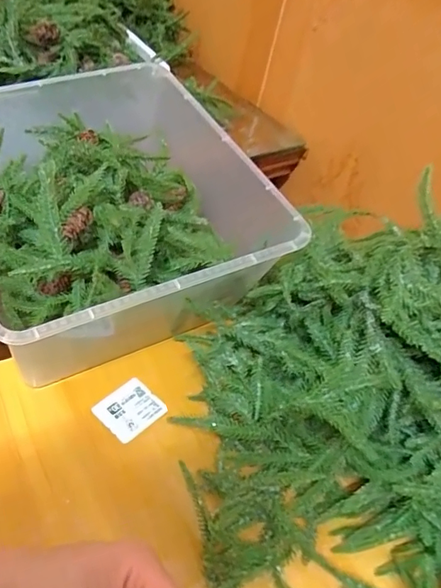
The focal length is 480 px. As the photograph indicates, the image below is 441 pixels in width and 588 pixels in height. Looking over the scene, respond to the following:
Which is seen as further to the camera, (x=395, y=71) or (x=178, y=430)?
(x=395, y=71)

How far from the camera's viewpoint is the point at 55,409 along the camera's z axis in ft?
1.400

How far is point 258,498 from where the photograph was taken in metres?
0.382

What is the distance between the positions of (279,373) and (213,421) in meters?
0.079

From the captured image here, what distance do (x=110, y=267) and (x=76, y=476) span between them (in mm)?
188

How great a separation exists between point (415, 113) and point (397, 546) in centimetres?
51.6

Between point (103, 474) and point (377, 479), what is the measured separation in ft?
0.724

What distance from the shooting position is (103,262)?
1.363 ft

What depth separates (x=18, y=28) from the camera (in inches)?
22.41

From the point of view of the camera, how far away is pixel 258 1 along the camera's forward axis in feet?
5.025

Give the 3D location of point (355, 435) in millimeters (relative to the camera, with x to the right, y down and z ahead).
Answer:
(96, 110, 389)

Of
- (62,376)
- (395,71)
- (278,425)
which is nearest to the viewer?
(278,425)

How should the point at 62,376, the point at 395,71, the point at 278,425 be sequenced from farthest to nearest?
the point at 395,71
the point at 62,376
the point at 278,425

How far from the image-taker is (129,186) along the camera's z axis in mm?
495

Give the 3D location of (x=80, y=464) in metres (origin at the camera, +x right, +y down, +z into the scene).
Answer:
(-0.126, 0.154, 0.401)

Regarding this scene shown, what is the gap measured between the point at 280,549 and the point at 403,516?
0.101 meters

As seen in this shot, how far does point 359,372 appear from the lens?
0.407 m

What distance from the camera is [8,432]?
1.302ft

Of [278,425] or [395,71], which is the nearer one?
[278,425]

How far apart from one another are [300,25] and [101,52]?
33.2 centimetres

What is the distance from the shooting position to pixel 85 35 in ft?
1.953

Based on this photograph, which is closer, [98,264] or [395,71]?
[98,264]

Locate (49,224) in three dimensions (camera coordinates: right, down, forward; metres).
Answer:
(-0.153, -0.060, 0.407)
